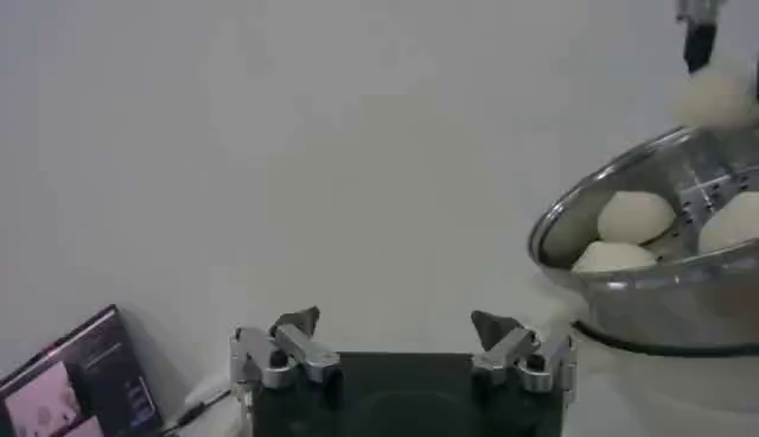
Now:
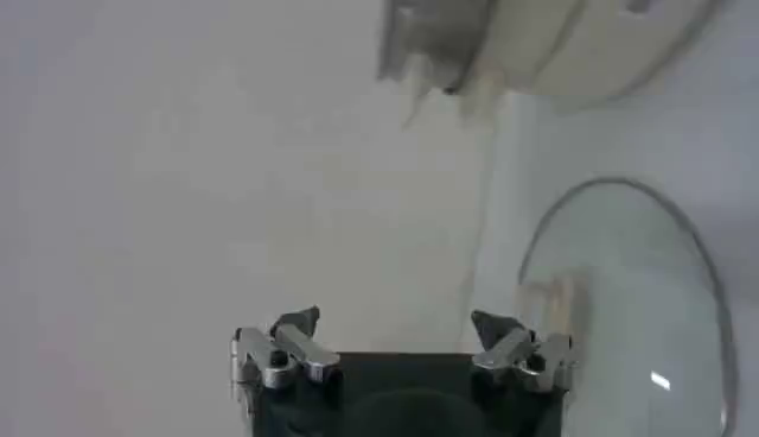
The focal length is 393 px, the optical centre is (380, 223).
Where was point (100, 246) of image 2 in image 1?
[136, 258]
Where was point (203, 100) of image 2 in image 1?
[236, 120]
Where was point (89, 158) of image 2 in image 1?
[129, 175]
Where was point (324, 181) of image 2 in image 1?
[350, 197]
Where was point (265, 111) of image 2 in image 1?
[294, 130]
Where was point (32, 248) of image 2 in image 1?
[75, 260]
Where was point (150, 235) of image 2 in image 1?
[183, 249]
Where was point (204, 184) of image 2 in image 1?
[235, 200]
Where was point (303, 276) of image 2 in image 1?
[328, 290]
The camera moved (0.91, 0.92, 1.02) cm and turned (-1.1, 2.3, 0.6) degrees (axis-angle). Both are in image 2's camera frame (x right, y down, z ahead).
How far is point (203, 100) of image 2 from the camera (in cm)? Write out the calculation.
Match in image 1: (236, 120)
Lens distortion: small
With the camera's turn undone = (236, 120) rotated by (1.1, -2.3, -0.6) degrees = (216, 112)
Disparity in x = 216 − 203 = 13 px
Pixels from centre = 216 − 380 = -164 px
Depth = (focal length × move right − pixels from centre × move ahead) ÷ disparity = (393 × 0.91 − (-164) × 1.02) ÷ 13 = (357.63 − (-167.28)) ÷ 13 = 524.91 ÷ 13 = 40.4 cm
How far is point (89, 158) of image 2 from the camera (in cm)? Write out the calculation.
Match in image 1: (129, 175)
Lens distortion: small
With the camera's turn undone = (129, 175) rotated by (1.1, -2.3, -0.6) degrees = (105, 169)
Disparity in x = 105 − 89 = 16 px
Pixels from centre = 105 − 380 = -275 px
Depth = (focal length × move right − pixels from centre × move ahead) ÷ disparity = (393 × 0.91 − (-275) × 1.02) ÷ 16 = (357.63 − (-280.5)) ÷ 16 = 638.13 ÷ 16 = 39.9 cm
